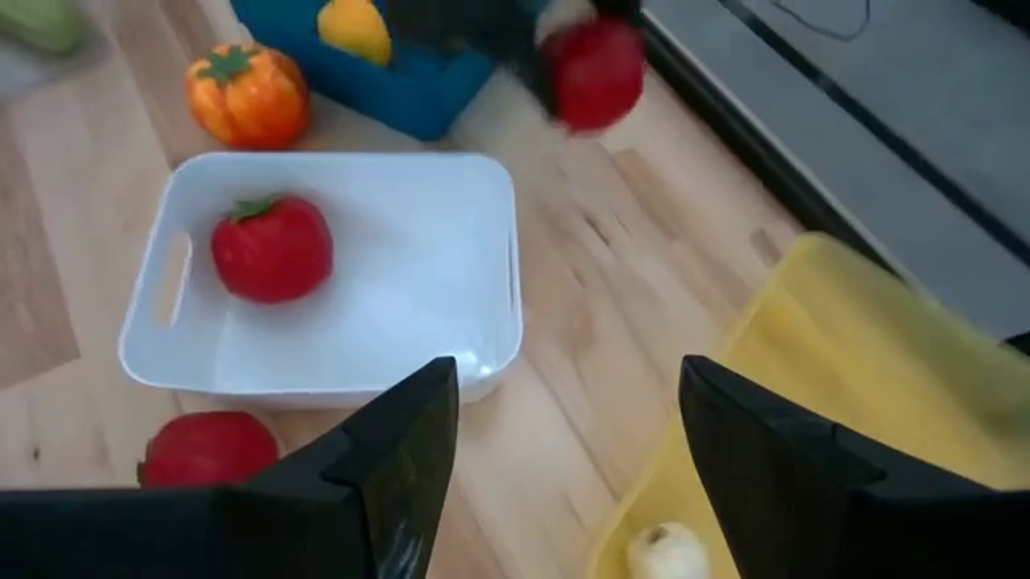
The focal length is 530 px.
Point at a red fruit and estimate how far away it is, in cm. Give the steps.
Position in the image: (274, 238)
Endpoints: (263, 199), (281, 300)
Size in the image = sqrt((281 - 263)^2 + (300 - 199)^2) = 103 px
True size: about 6.0 cm
Distance from the camera = focal length * true size / size in the image = 530 * 6.0 / 103 = 30.9 cm
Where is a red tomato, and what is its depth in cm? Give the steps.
Position in the image: (591, 49)
Endpoints: (556, 83), (645, 62)
Size in the image = sqrt((645 - 556)^2 + (83 - 62)^2) = 91 px
True size: about 5.4 cm
Distance from the camera = focal length * true size / size in the image = 530 * 5.4 / 91 = 31.5 cm
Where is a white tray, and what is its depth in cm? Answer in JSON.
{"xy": [416, 303], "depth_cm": 35.6}
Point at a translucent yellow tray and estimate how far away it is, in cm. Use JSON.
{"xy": [845, 343], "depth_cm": 36.9}
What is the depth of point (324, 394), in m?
0.277
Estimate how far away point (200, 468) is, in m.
0.249
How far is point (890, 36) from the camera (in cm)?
190.0
